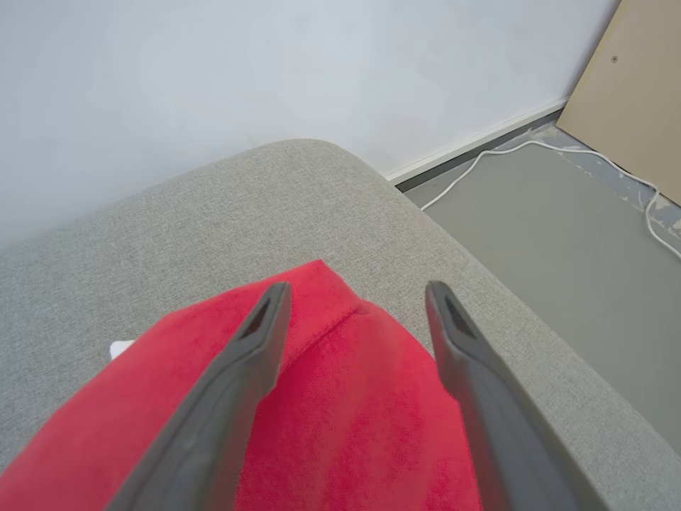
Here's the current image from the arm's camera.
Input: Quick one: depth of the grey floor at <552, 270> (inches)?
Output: 23.6 inches
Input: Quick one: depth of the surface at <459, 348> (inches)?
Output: 3.1 inches
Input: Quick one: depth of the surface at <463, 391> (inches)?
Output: 2.9 inches
